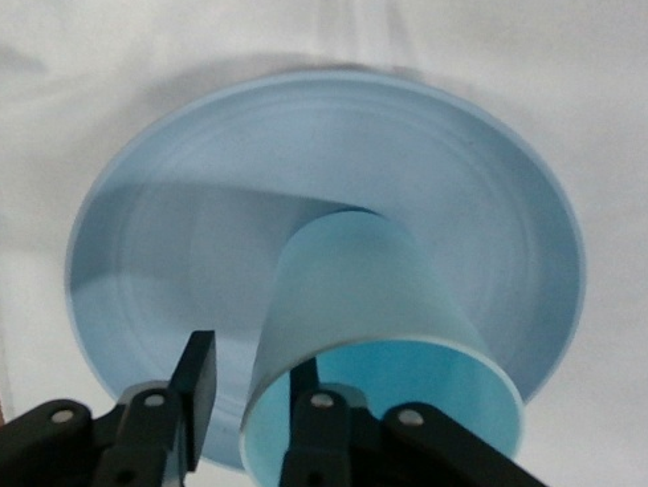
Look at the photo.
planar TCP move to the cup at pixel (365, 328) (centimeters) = 3 to the right and 3 up
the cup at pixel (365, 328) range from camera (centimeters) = 12
